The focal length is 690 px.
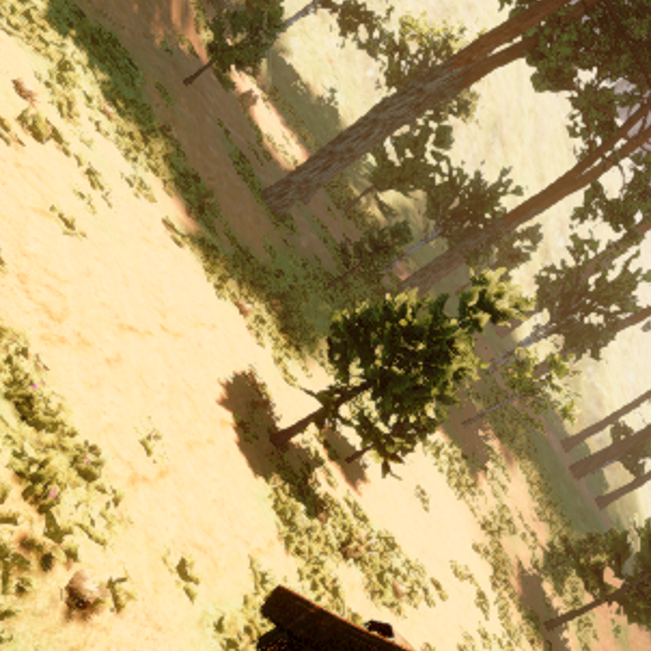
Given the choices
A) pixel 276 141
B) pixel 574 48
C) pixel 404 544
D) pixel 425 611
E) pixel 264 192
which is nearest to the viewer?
pixel 425 611

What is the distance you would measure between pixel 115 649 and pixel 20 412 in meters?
2.84

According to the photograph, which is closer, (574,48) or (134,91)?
(134,91)

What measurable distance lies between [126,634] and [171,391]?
4742 millimetres

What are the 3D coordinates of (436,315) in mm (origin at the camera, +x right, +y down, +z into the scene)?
(2381, -128, 14582)

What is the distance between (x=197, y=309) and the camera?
634 inches

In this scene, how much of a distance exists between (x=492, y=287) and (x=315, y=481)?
6103 mm

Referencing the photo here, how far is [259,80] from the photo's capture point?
114 feet

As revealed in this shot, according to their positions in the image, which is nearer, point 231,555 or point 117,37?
point 231,555

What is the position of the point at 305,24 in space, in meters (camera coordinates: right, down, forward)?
(-0.94, -16.87, 42.97)

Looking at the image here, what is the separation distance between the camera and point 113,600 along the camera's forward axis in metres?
7.62

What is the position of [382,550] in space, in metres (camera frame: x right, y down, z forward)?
(1.44, 5.63, 16.43)

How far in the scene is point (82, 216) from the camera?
12947 millimetres

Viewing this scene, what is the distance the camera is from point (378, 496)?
1942 cm

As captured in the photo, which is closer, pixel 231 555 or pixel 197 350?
pixel 231 555

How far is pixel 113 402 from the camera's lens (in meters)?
9.84

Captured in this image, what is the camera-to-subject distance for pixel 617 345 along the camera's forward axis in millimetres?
70889

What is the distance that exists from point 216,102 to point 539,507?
2390cm

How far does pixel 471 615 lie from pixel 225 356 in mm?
10596

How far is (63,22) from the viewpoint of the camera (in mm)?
17541

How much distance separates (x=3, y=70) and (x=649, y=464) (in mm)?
65754

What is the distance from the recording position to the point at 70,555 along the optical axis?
23.6 feet

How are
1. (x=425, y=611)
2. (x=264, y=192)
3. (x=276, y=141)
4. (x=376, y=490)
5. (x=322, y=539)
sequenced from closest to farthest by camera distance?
1. (x=322, y=539)
2. (x=425, y=611)
3. (x=376, y=490)
4. (x=264, y=192)
5. (x=276, y=141)
